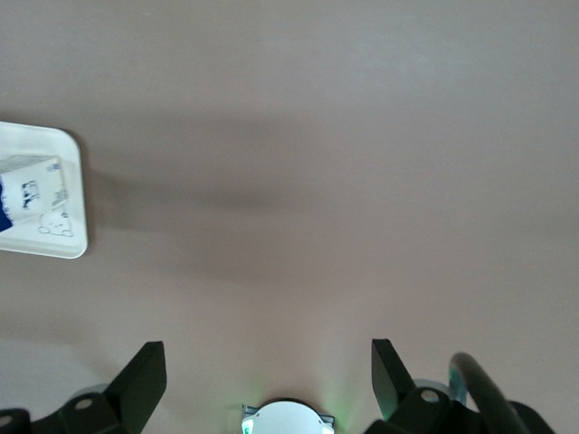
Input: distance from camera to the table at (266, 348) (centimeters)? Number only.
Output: 64.8
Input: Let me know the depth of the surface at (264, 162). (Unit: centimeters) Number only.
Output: 52.4
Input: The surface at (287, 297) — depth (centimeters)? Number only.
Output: 60.4
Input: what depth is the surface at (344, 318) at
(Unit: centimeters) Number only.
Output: 61.2
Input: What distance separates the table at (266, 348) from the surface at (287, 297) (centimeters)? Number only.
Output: 12.1
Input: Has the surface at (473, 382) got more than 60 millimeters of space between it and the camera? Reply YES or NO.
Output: YES
